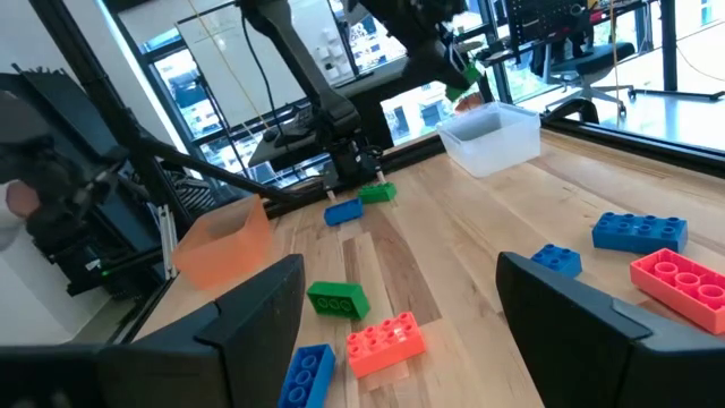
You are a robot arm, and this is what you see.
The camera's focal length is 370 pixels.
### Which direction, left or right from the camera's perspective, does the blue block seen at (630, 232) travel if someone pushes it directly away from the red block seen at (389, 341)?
right

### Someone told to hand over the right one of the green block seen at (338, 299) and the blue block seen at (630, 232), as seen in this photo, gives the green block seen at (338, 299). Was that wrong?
yes

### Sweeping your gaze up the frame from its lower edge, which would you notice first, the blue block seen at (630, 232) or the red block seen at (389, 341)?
the red block

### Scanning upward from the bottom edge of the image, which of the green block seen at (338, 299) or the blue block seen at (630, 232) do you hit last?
the blue block

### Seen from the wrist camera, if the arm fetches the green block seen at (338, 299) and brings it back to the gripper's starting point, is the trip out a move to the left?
yes

